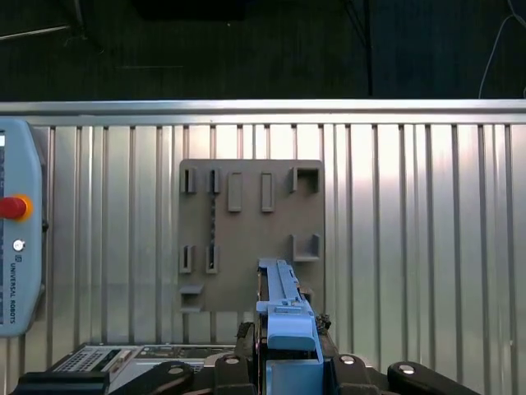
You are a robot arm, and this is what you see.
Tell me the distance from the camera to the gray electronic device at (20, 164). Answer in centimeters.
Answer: 42.9 centimetres
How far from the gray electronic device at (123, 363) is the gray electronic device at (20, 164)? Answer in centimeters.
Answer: 29.2 centimetres
